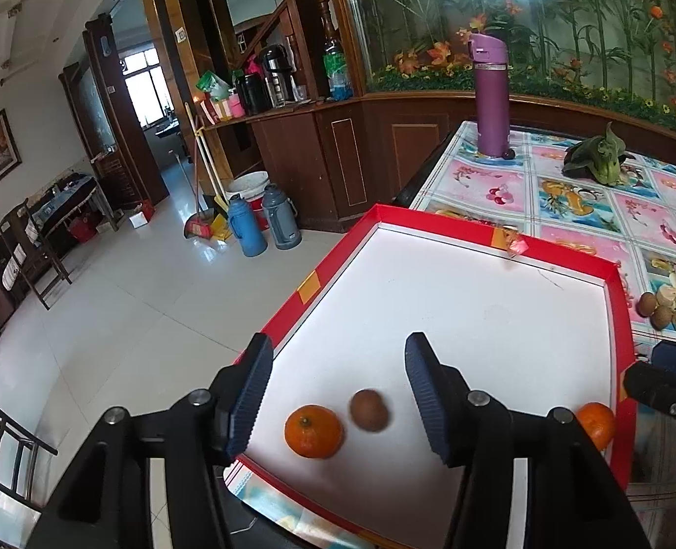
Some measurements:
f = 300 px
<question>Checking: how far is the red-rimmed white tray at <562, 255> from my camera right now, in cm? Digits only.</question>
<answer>22.4</answer>
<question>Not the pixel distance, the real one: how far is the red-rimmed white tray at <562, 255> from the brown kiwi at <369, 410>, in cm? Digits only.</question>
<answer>22.1</answer>
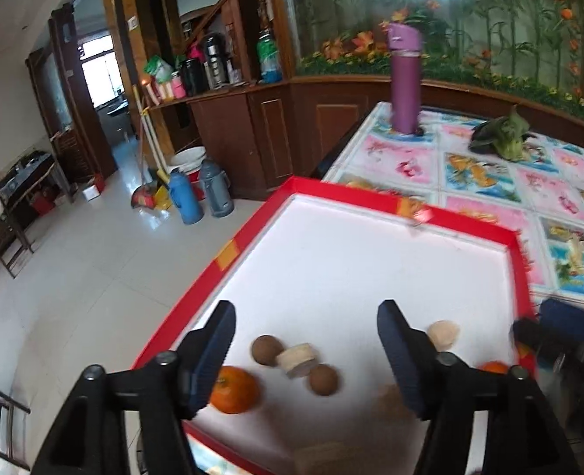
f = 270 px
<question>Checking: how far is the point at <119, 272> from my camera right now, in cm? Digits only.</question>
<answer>141.6</answer>
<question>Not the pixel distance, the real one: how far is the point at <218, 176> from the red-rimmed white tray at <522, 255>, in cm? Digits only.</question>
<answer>152.9</answer>
